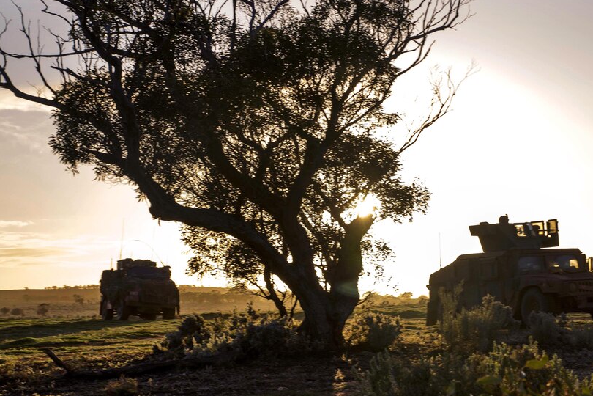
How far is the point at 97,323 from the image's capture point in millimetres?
35660

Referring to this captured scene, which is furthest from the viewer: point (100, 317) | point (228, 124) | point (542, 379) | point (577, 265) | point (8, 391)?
point (100, 317)

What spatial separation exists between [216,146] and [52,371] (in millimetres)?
5972

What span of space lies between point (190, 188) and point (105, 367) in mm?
4906

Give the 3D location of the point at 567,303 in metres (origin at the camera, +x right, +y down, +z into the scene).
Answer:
(7.40, 2.88, 19.83)

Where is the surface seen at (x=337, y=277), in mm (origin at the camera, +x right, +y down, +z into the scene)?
(1004, 1955, 18060)

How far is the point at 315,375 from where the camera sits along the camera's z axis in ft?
46.0

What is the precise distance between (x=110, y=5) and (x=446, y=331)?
10951 mm

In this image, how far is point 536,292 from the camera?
19.9 m

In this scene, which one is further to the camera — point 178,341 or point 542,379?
point 178,341

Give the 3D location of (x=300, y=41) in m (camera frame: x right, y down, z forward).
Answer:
(0.10, -3.71, 17.26)

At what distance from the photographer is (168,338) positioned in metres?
18.3

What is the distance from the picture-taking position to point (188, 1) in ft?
60.2

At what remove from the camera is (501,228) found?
2357 centimetres

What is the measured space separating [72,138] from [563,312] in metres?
13.5

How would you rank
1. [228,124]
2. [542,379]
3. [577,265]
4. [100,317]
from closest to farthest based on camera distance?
[542,379] → [228,124] → [577,265] → [100,317]

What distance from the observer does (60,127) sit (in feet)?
56.3

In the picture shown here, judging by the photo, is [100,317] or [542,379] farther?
[100,317]

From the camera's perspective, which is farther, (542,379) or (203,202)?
(203,202)

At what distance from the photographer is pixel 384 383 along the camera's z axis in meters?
7.29

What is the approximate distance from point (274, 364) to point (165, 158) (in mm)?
5475

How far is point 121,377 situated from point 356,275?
6.91 meters

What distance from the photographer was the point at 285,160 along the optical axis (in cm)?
1829
